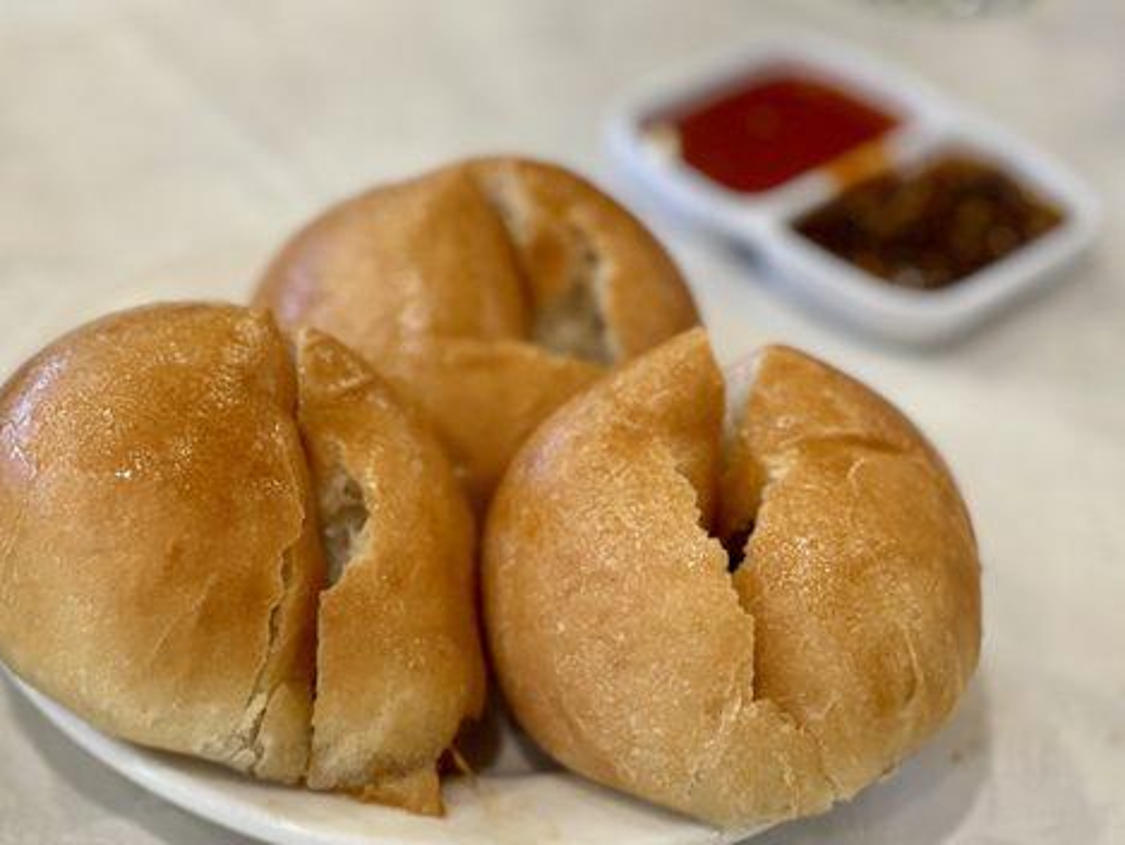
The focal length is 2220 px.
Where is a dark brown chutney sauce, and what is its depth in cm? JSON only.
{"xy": [929, 222], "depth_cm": 49.7}
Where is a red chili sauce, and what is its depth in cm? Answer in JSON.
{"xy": [773, 130], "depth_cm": 54.0}
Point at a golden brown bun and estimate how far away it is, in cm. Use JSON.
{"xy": [224, 553], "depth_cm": 31.8}
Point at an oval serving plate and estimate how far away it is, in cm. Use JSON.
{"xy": [356, 834], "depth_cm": 31.9}
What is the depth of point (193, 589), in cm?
31.5
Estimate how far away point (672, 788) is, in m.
0.319
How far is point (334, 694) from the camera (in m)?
0.321
